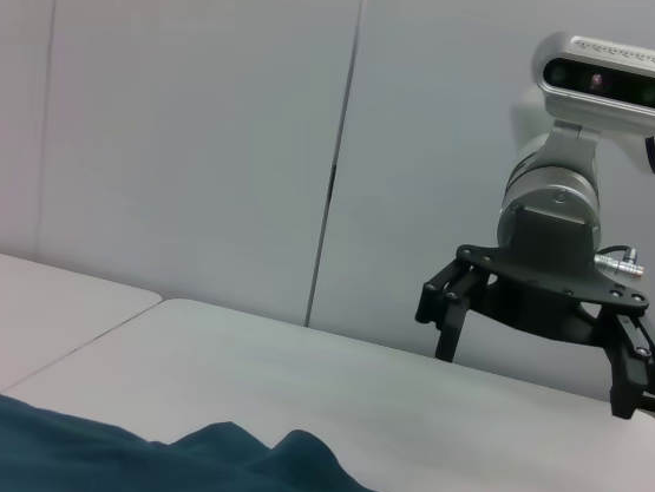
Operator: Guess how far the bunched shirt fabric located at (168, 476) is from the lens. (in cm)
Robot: 49.1 cm
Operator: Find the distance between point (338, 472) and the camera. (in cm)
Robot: 53.3 cm
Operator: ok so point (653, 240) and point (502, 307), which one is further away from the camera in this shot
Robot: point (653, 240)
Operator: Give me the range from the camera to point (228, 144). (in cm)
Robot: 86.2 cm
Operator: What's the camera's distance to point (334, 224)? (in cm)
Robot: 84.9 cm
